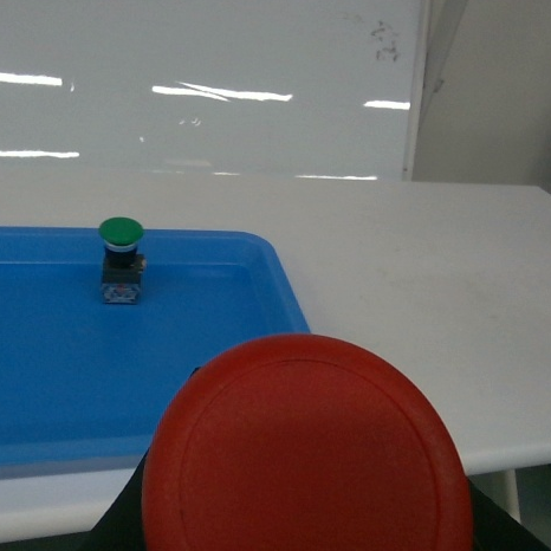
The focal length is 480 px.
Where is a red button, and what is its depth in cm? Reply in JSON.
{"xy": [308, 456], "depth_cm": 6.9}
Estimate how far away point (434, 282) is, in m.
0.563
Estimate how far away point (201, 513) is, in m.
0.061
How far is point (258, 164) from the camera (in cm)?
73.8
